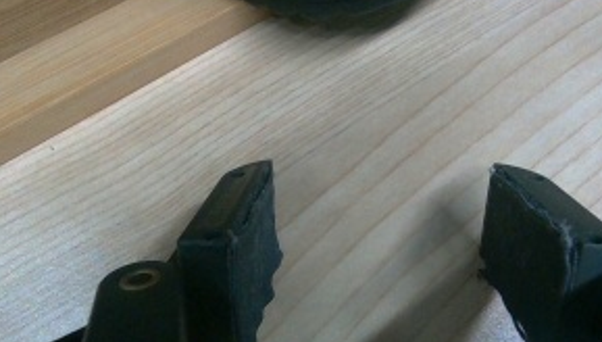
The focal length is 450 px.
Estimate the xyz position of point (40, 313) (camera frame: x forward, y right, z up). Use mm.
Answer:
(106, -58, -32)

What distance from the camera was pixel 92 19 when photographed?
0.418 feet

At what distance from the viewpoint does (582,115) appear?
117 mm

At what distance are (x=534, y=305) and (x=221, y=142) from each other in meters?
0.083

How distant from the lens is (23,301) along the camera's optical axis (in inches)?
4.22

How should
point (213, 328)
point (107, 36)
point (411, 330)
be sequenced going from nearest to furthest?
point (213, 328) → point (411, 330) → point (107, 36)

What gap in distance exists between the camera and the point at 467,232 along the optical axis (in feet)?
0.348

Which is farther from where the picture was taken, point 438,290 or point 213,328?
point 438,290

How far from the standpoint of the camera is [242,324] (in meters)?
0.072

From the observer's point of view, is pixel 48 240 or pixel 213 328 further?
pixel 48 240

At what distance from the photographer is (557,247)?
0.211ft

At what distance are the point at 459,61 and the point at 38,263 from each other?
120 mm

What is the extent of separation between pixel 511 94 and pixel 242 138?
0.075 m

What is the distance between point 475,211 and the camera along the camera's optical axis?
10.8 cm

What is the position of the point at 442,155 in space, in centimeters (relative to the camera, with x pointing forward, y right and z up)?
(11.5, 3.7, 0.4)

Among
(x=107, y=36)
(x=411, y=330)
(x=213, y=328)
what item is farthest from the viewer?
(x=107, y=36)

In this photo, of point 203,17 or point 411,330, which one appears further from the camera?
point 203,17

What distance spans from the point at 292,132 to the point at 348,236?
0.032 metres

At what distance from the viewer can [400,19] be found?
13.5 cm

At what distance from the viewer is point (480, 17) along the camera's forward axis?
0.133m

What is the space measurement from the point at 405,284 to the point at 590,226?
0.046m

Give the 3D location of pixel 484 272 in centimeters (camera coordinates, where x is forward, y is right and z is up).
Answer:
(10.2, 4.3, -2.4)

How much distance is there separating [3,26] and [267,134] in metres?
0.081
